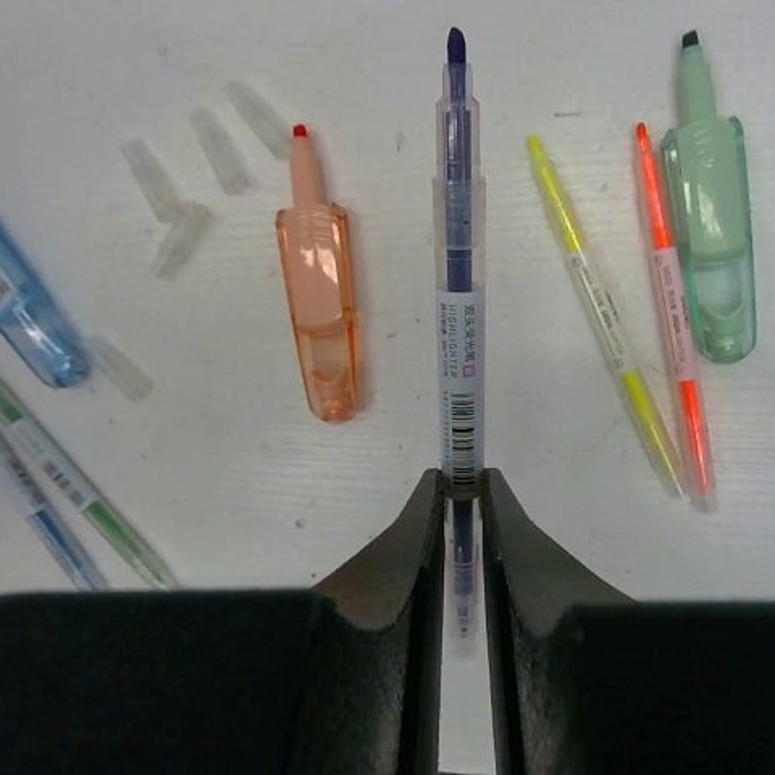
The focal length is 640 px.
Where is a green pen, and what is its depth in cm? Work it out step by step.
Location: (704, 152)
Endpoints: (670, 200), (749, 193)
Apparent size = √((749 - 670)² + (200 - 193)²) = 79 px
Real size ≈ 2.6 cm
Depth = focal length · real size / apparent size = 640 · 2.6 / 79 = 21.1 cm
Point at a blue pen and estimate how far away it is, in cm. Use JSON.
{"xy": [460, 189], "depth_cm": 11.8}
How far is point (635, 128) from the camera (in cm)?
22.8
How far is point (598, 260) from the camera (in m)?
0.237
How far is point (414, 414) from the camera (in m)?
0.256
